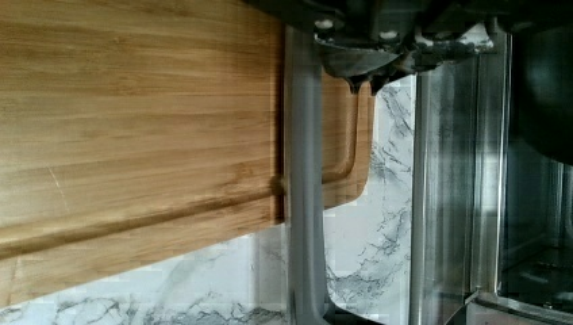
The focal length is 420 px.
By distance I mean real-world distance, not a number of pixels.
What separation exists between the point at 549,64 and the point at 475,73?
48mm

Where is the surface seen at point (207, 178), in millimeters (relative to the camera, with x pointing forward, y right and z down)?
(172, -35, 8)

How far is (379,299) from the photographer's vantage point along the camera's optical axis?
0.29 m

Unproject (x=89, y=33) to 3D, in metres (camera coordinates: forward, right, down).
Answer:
(0.138, -0.067, -0.041)

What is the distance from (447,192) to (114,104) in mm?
266

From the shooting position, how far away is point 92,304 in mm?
161

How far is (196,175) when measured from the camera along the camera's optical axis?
16.8cm

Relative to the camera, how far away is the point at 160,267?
0.591ft

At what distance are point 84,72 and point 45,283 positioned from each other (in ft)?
0.23

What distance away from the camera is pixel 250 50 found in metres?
0.18

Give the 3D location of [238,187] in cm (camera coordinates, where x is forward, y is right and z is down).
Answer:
(18.3, -2.4, 1.3)

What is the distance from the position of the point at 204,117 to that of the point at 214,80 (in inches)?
0.62

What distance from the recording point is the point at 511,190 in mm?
367

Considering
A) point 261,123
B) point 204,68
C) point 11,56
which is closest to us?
point 11,56

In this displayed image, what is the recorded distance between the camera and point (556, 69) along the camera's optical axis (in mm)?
291

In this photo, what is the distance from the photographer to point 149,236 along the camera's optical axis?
0.510ft

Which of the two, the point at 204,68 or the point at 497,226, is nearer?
the point at 204,68

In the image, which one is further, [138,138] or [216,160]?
[216,160]

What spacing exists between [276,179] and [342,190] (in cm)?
4.9

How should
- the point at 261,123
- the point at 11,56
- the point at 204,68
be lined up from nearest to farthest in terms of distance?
the point at 11,56 → the point at 204,68 → the point at 261,123

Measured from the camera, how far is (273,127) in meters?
0.19

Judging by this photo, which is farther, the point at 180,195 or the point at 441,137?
the point at 441,137

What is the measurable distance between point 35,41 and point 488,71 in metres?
0.29
